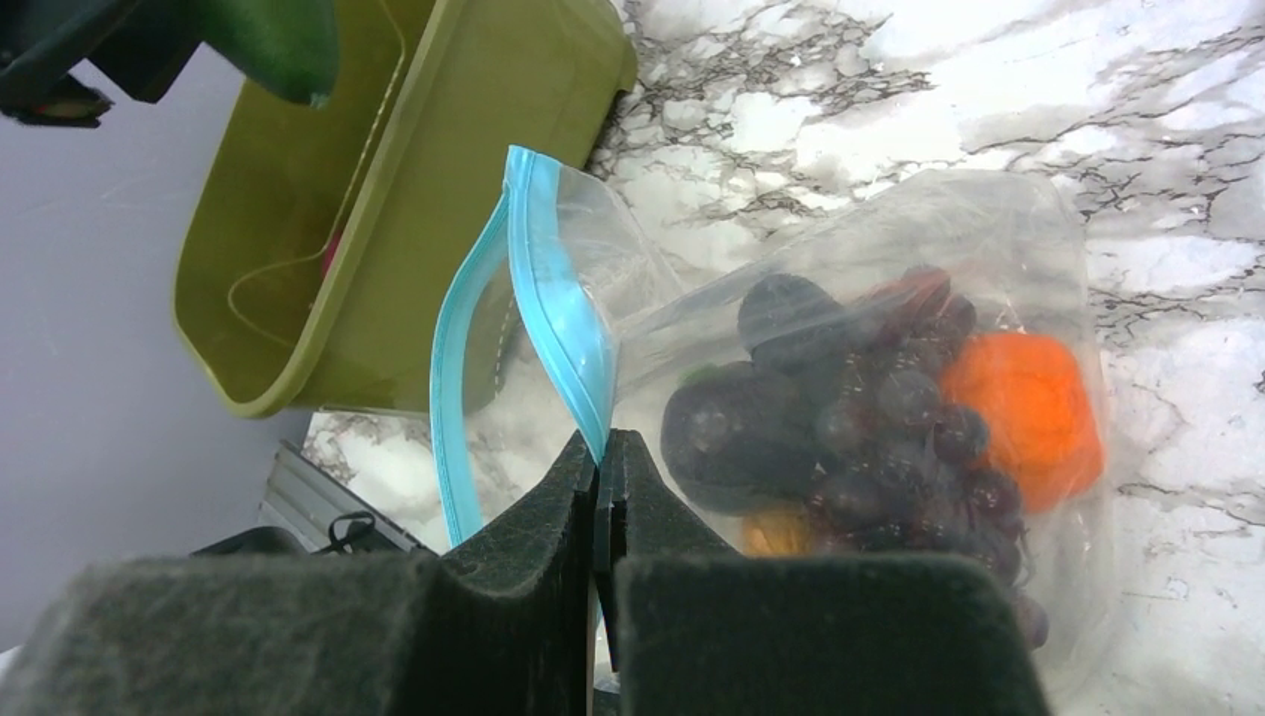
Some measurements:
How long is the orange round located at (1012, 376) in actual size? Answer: about 0.070 metres
